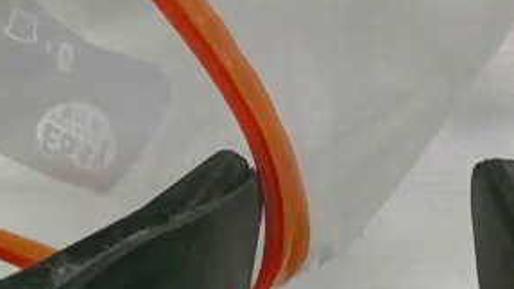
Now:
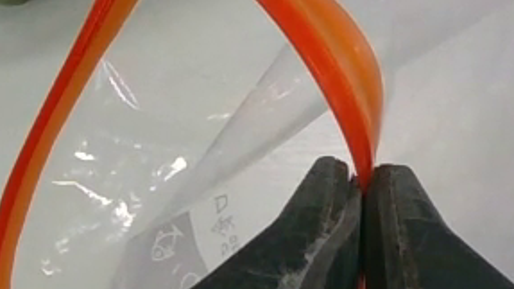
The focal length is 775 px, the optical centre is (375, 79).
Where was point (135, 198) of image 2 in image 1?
hidden
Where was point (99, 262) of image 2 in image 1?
hidden
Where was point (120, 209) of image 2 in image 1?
hidden
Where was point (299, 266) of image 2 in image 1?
on the gripper
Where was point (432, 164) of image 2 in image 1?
out of view
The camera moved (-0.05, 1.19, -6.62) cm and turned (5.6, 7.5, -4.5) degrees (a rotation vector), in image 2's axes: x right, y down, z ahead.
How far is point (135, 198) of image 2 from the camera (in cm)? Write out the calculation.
In image 1: hidden, so can't triangulate
Depth ≈ 47.1 cm
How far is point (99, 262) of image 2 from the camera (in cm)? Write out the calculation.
In image 1: hidden, so can't triangulate
Depth ≈ 47.1 cm
